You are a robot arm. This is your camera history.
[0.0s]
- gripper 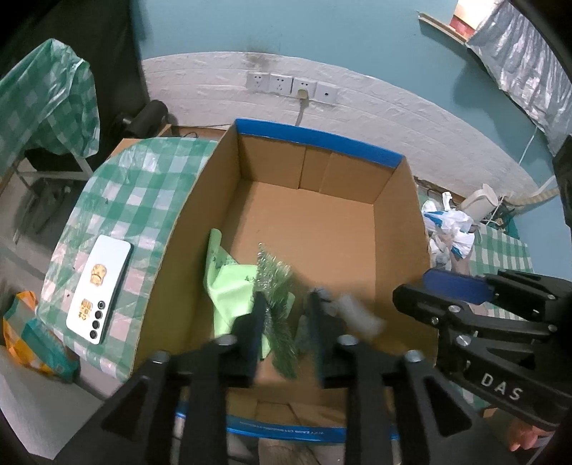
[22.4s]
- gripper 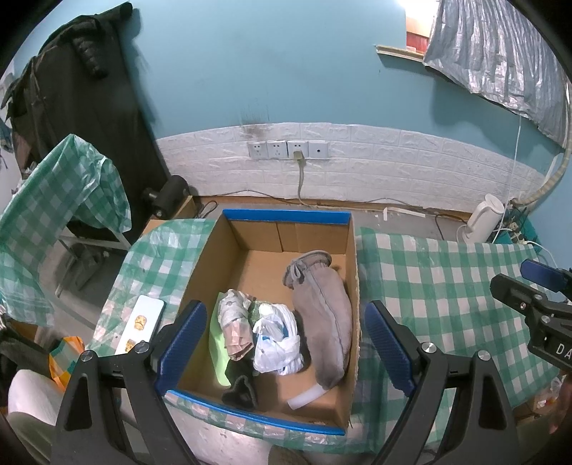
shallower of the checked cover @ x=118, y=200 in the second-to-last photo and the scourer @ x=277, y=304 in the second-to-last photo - The scourer.
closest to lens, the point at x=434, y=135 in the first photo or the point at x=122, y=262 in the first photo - The point at x=122, y=262 in the first photo.
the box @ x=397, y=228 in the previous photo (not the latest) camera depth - 0.245 metres.
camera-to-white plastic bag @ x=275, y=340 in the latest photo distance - 0.258 metres.
